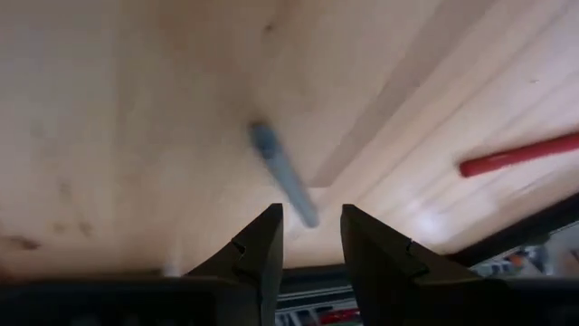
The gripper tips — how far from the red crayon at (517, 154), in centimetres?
12.3

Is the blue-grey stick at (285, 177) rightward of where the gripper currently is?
Nope

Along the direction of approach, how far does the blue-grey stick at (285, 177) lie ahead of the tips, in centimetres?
2.0

